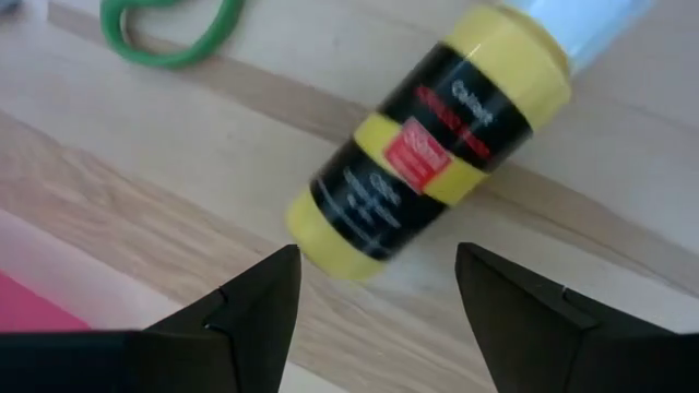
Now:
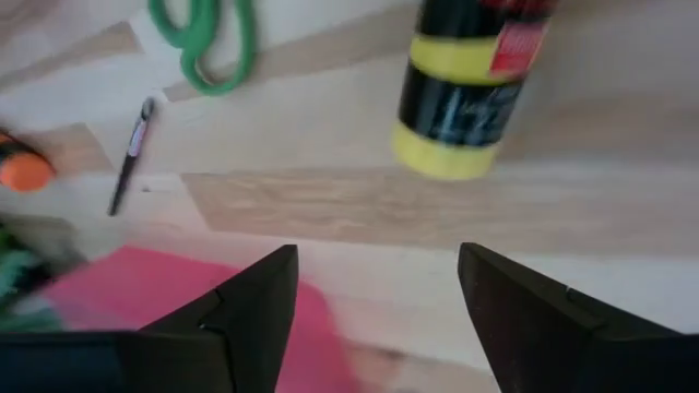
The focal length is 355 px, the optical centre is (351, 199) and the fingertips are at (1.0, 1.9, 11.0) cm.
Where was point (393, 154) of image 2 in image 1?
[285, 225]
